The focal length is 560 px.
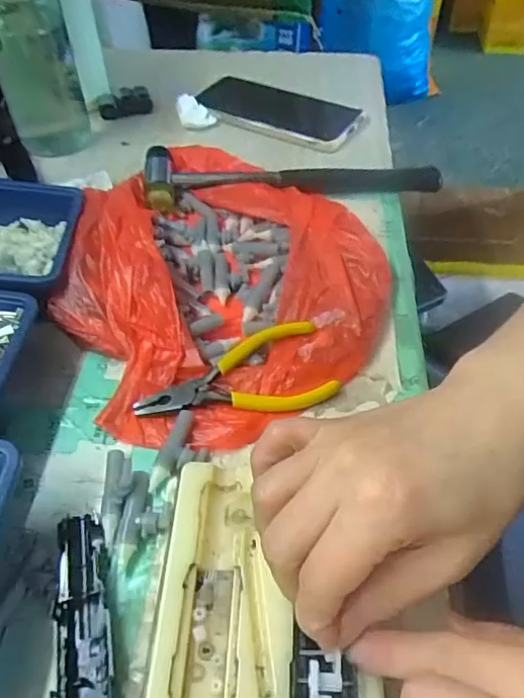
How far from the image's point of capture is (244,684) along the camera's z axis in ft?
0.697

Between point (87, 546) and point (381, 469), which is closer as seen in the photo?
point (381, 469)

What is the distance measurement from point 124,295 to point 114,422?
2.88 inches

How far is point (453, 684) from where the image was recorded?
18.4 cm

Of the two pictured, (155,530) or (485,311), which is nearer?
(155,530)

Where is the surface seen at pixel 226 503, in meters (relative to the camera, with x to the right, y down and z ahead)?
(-0.017, 0.073, 0.266)

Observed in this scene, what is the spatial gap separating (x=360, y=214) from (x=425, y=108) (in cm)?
182.0

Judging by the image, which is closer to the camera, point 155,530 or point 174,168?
point 155,530

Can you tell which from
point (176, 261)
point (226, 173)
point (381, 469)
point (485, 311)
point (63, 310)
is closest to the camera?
point (381, 469)

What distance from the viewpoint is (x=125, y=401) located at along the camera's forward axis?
31.8cm

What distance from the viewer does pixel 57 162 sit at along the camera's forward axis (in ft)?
1.633

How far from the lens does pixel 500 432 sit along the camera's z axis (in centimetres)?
20.6

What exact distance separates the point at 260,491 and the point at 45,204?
28.7 cm

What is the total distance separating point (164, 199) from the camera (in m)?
0.427

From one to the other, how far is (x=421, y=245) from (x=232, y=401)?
2.604 feet

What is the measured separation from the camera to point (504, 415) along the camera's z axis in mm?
211

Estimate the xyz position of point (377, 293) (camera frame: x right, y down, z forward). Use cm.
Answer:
(7.4, -3.5, 35.9)

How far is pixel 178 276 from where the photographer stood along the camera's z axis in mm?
379

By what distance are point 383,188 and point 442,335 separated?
1.122 feet

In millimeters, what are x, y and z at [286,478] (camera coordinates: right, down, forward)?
(9, 50, 215)

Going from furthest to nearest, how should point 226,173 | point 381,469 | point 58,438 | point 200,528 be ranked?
1. point 226,173
2. point 58,438
3. point 200,528
4. point 381,469

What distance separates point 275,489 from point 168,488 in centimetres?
8.6

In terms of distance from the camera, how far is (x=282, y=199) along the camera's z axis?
1.385 ft
